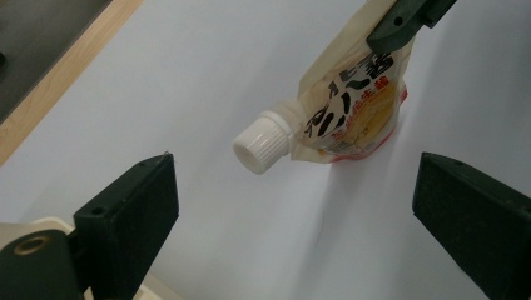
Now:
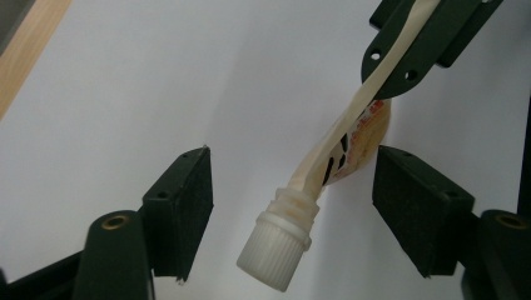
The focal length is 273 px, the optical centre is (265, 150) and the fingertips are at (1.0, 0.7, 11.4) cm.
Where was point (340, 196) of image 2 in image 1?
[343, 181]
